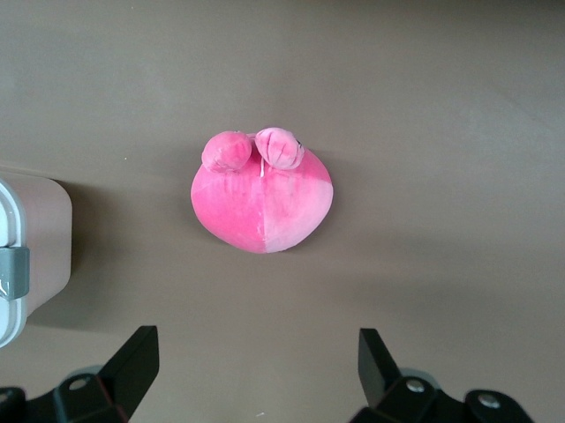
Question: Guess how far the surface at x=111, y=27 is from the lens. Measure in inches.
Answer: 20 inches

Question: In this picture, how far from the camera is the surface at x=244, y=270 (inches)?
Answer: 22 inches

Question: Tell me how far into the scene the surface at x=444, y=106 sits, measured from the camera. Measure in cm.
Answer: 50 centimeters

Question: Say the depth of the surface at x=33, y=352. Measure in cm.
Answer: 60 centimeters

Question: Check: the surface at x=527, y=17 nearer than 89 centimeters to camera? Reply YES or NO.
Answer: YES

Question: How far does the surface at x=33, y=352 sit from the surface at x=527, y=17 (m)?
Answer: 0.95 meters

